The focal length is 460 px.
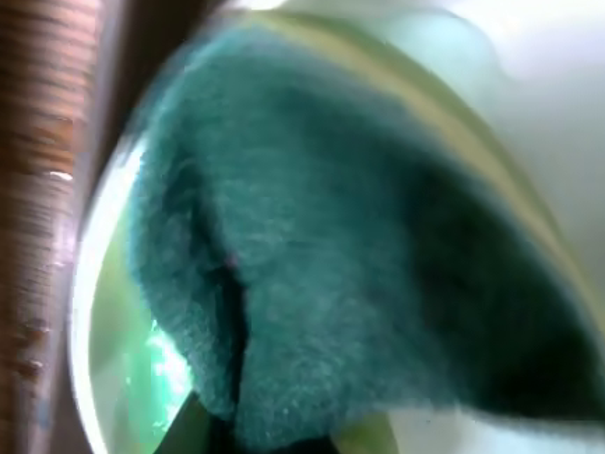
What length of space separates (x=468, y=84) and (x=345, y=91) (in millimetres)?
21

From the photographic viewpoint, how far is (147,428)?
101 millimetres

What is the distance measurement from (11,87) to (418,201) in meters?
0.081

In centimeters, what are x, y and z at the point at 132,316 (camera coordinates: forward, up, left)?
(9.3, -1.9, 3.6)

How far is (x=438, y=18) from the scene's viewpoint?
7.3 centimetres

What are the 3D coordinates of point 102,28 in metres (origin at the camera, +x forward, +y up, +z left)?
(0.077, 0.035, 0.036)

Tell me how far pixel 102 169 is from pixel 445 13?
2.62 inches

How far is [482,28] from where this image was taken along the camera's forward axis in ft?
0.247

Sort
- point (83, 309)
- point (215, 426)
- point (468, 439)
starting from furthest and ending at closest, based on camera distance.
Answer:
point (468, 439) → point (83, 309) → point (215, 426)

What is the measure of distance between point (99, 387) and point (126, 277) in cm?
2.8

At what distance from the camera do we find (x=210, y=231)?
0.253 feet

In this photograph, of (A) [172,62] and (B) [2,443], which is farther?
(B) [2,443]

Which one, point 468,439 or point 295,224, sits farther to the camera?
point 468,439

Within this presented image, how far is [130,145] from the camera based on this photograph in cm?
8.1

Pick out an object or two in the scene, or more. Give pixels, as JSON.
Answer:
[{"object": "green sponge", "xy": [365, 253]}]

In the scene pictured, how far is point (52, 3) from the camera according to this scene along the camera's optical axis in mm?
77

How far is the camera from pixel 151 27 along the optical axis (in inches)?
2.94

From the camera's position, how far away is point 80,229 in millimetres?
94
